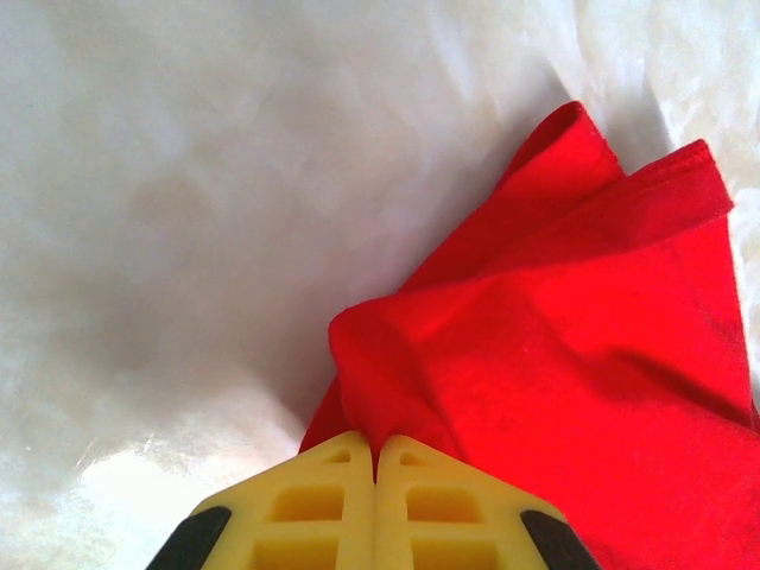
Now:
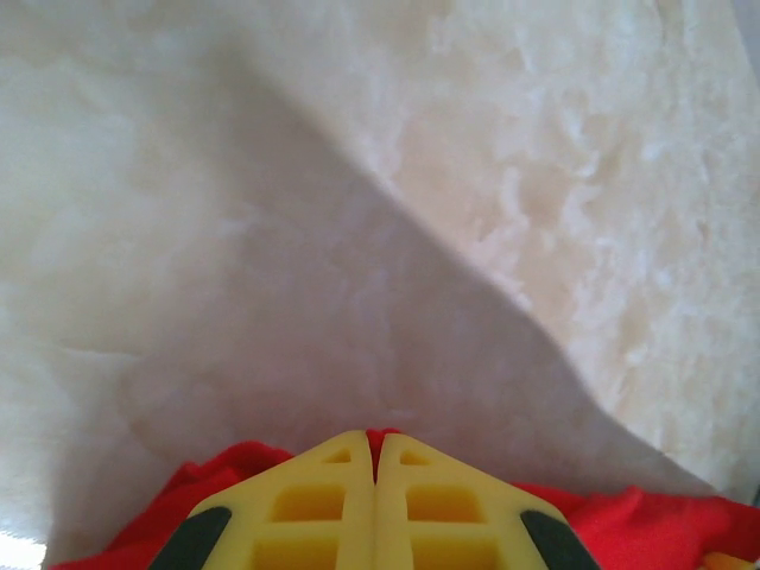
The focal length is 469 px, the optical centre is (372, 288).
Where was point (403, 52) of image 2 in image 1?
out of view
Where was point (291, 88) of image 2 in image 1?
out of view
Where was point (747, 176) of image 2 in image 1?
out of view
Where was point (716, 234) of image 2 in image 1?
out of view
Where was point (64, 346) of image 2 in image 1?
out of view
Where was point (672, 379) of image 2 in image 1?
out of view
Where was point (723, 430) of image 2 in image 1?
out of view
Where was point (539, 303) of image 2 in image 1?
out of view
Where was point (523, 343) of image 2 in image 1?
out of view
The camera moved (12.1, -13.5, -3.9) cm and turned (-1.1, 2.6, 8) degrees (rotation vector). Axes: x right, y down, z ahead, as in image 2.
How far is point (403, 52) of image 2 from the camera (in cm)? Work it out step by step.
Same point in image 1: out of view, so can't triangulate
Depth ≈ 19.0 cm
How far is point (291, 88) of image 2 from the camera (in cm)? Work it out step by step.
Same point in image 1: out of view, so can't triangulate
Depth ≈ 16.9 cm
